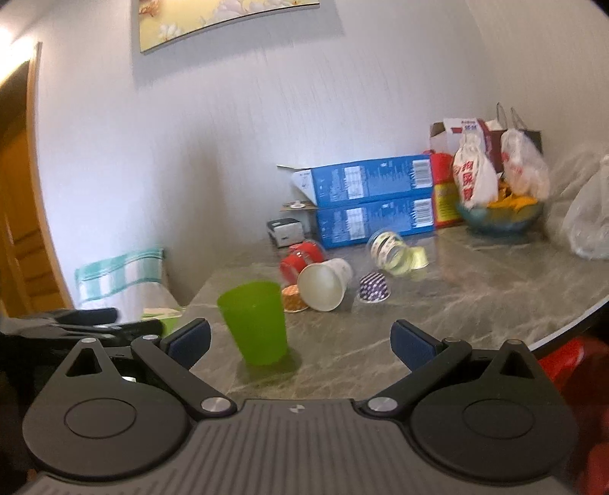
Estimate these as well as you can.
Is the purple patterned cup at (x=375, y=288) less than 50 cm from the camera?
A: Yes
B: No
Answer: A
Depth estimate for the white paper cup at (x=326, y=284), please.
A: 5.5 cm
B: 20.6 cm
C: 10.7 cm
D: 39.8 cm
Answer: D
Checking: how far is the white paper cup at (x=326, y=284) from the spot at pixel (x=430, y=324)?
A: 27.8 cm
B: 49.9 cm
C: 15.5 cm
Answer: C
Check the photo: how much farther is the spot at pixel (x=349, y=114) than the bowl at (x=499, y=217)?
A: 59.5 cm
B: 36.4 cm
Answer: B
What's the depth to the spot at pixel (x=235, y=278)?
A: 39.1 cm
B: 63.5 cm
Answer: B
is the spot at pixel (x=306, y=157) further away than 50 cm from cam
A: No
B: Yes
Answer: B
How far does the spot at pixel (x=416, y=280) lie from the point of view of this shot?
A: 43.8 cm
B: 252.2 cm
C: 78.5 cm
D: 140.7 cm
Answer: A
what depth is the spot at pixel (x=190, y=305) at
A: 15.5 cm
B: 28.5 cm
C: 52.2 cm
D: 8.5 cm
Answer: C
